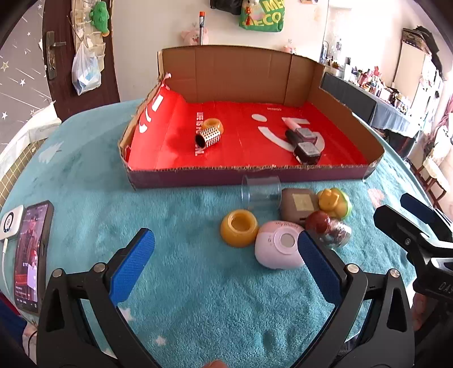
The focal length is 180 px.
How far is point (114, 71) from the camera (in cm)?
100.1
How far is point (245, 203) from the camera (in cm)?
18.8
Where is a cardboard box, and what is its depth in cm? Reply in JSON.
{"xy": [206, 73], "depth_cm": 32.4}
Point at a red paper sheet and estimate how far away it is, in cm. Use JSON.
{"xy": [167, 128], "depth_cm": 25.5}
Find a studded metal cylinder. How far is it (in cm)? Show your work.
Location: (208, 137)
Edge pixels: (196, 143), (220, 131)
Size in pixels = √((220 − 196)² + (143 − 131)²) = 27 px
Physical size ≈ 3.9 cm
Depth = focal length × physical size ÷ size in pixels = 180 × 3.9 ÷ 27 = 26.0 cm
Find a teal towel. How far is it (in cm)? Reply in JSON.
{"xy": [202, 302], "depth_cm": 11.9}
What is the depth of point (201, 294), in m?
0.123
